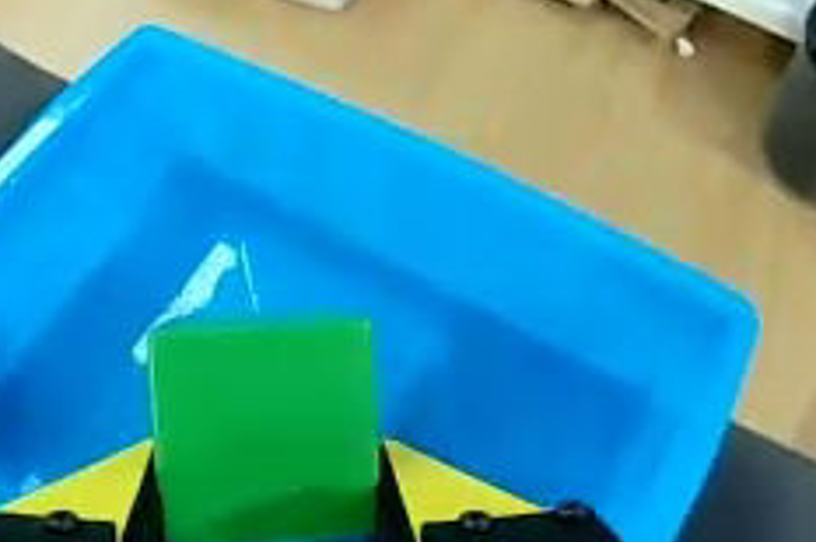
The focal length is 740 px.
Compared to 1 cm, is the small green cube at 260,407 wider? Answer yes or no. yes
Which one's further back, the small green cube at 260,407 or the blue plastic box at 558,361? the blue plastic box
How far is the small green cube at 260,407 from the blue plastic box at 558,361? 16.5 cm
